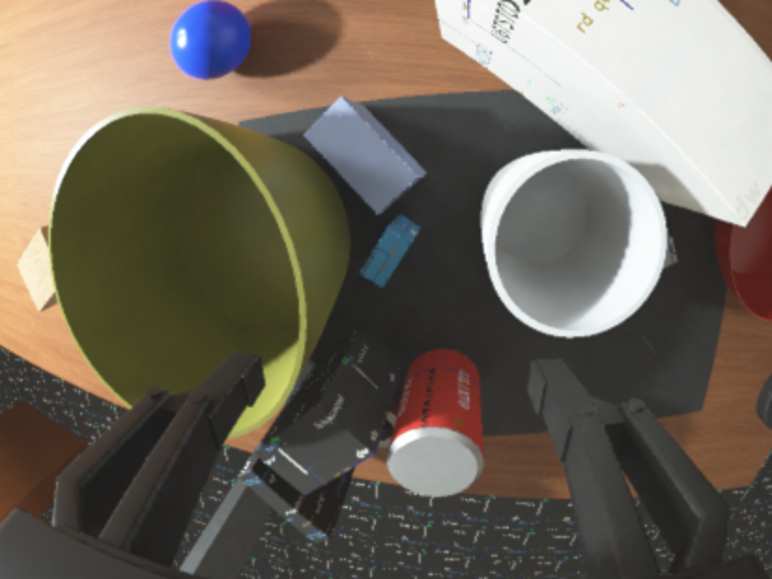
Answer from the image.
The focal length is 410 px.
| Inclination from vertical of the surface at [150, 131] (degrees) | 6° |
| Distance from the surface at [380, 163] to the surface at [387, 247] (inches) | 2.2 inches |
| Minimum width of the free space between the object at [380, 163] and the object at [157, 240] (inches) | 0.6 inches |
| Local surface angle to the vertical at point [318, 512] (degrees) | 1° |
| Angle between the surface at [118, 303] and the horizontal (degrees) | 84° |
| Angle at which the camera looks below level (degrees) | 69° |
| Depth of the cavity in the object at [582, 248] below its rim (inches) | 4.9 inches |
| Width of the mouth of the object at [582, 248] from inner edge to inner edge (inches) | 3.6 inches |
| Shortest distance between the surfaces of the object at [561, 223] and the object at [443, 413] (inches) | 3.5 inches |
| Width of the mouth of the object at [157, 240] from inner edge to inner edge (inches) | 8.2 inches |
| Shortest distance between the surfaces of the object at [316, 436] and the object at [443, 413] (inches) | 0.3 inches |
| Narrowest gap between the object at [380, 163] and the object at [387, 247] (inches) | 0.4 inches |
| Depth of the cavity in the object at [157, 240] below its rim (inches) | 5.8 inches |
